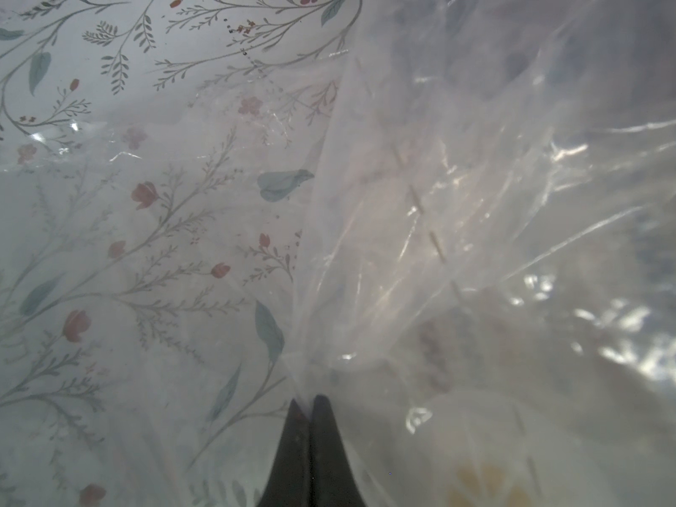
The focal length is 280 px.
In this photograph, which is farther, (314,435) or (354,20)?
(354,20)

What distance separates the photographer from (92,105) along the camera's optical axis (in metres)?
0.170

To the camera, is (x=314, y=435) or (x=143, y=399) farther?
(x=143, y=399)

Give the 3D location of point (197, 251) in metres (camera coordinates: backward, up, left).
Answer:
(-0.148, 0.001, 0.076)

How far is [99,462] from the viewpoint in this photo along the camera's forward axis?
12.4 cm

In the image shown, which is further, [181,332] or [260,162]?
[260,162]

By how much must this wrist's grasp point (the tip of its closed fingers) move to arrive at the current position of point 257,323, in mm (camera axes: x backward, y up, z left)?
(-43, 17, 34)

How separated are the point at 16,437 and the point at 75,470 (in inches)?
1.41

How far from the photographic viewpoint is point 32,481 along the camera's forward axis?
0.122m

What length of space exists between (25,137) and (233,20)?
150 mm

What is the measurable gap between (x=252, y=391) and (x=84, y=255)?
0.117 m

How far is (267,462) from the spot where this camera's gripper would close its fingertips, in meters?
0.053

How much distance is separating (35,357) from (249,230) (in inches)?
4.89

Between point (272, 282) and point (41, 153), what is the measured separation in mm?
166

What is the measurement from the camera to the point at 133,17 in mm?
186

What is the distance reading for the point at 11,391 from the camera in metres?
0.132

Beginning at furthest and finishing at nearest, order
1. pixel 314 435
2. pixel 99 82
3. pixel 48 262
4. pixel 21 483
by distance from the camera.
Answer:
pixel 99 82 > pixel 48 262 > pixel 21 483 > pixel 314 435

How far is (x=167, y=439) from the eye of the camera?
0.126 m

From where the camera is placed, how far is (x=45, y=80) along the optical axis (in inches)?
6.87

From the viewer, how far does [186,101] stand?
0.170m

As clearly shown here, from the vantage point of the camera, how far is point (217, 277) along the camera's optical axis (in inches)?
5.68

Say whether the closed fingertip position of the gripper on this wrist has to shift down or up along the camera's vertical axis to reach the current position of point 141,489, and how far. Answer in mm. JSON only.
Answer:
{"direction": "down", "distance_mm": 49}

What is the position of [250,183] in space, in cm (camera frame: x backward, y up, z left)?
(-15.7, 3.7, 5.0)

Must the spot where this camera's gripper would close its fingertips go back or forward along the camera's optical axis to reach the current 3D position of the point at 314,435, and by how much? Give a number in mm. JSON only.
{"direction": "back", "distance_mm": 20}

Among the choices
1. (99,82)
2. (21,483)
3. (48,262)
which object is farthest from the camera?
(99,82)

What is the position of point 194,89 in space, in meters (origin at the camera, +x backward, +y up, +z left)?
(-0.172, 0.097, 0.091)

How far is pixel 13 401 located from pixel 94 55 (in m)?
0.200
